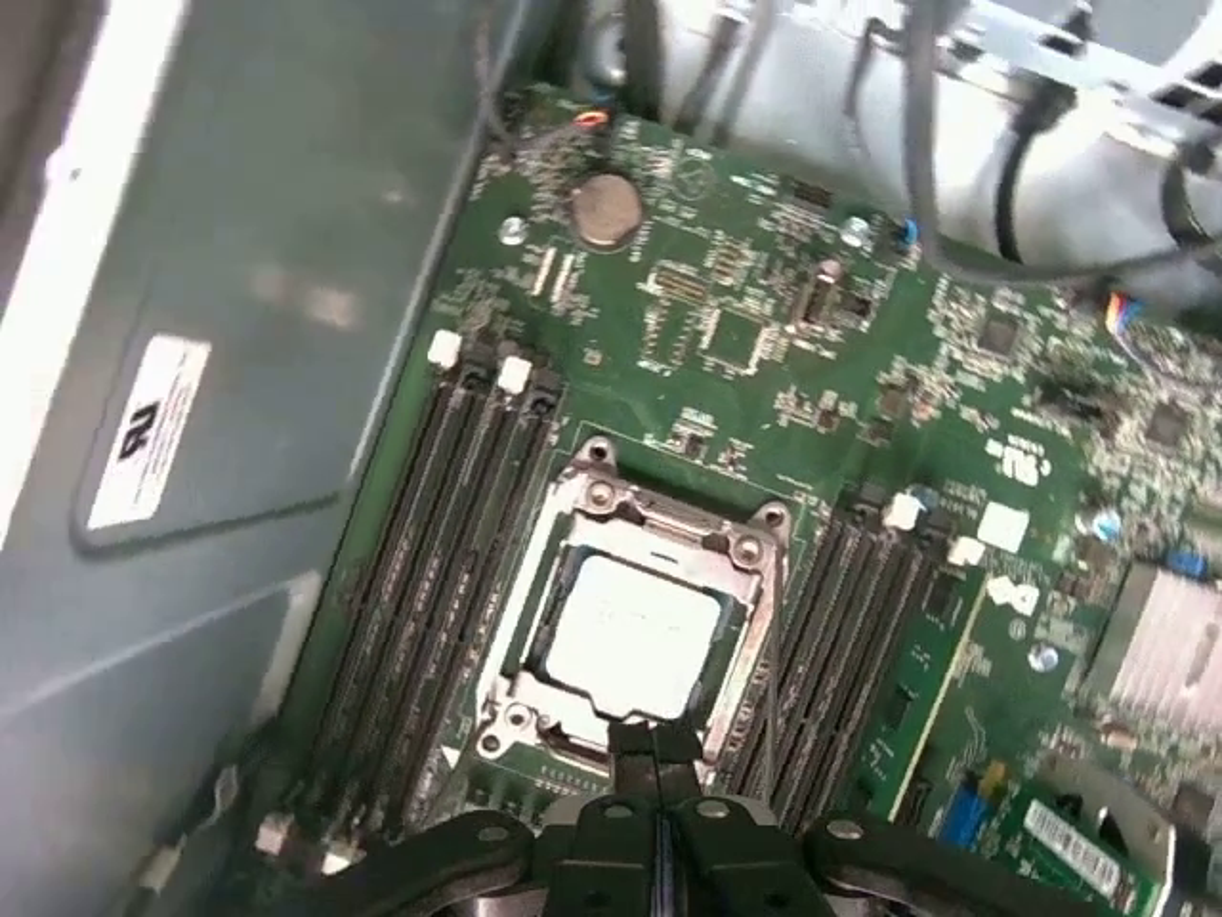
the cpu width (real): 5 centimeters
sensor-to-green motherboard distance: 23 centimeters
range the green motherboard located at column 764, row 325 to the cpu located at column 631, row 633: 10 centimeters
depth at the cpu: 22 centimeters
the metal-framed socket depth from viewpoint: 22 centimeters
